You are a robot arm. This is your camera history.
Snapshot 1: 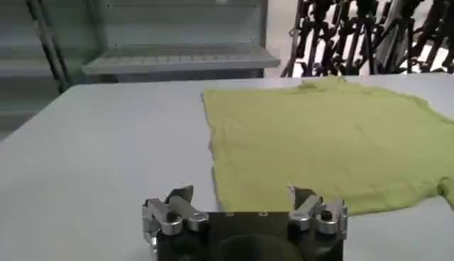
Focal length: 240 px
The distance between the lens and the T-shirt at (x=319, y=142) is 41 cm.
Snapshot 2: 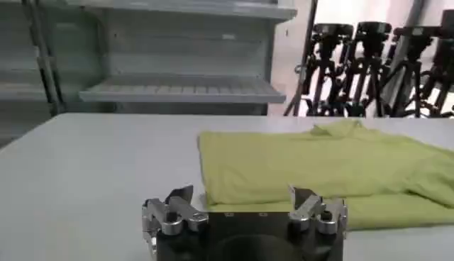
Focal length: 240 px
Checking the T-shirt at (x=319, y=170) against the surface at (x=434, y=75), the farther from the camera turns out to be the surface at (x=434, y=75).
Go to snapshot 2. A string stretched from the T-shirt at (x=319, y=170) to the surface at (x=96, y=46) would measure 125 cm.
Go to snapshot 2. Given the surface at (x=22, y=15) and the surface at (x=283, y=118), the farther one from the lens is the surface at (x=22, y=15).
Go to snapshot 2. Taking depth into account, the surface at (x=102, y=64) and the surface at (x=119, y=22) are 24 cm apart.
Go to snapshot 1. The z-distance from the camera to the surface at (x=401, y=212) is 28 cm.
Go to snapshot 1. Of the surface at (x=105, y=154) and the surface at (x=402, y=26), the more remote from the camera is the surface at (x=402, y=26).
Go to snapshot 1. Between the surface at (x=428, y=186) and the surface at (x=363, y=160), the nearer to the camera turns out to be the surface at (x=428, y=186).
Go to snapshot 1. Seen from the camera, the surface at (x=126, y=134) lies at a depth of 42 cm.
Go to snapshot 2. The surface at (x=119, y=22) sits 120 cm from the camera.
